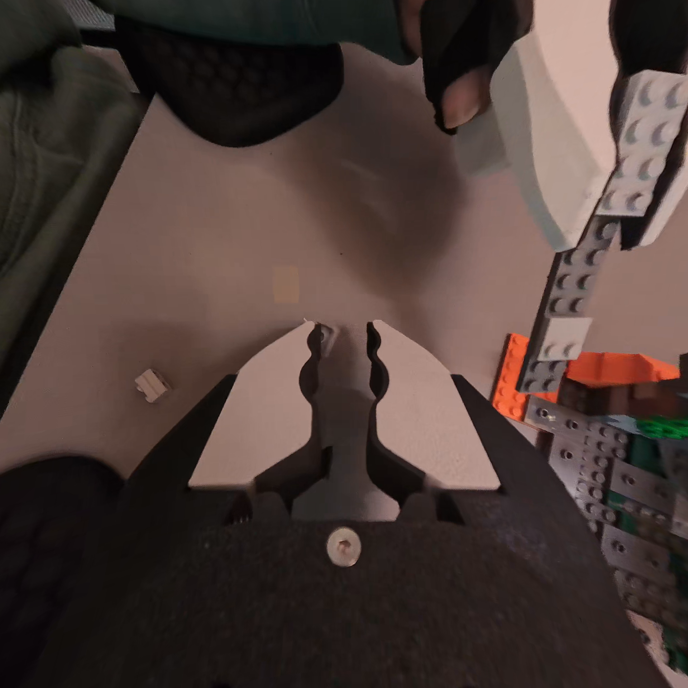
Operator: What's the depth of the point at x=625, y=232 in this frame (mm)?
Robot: 90 mm
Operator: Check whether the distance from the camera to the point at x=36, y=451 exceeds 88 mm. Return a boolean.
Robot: true
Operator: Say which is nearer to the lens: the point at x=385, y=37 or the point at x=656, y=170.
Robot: the point at x=656, y=170
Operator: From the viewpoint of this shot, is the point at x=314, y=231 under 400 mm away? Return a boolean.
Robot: true
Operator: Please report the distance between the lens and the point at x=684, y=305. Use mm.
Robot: 178 mm
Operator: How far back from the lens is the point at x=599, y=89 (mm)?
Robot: 74 mm
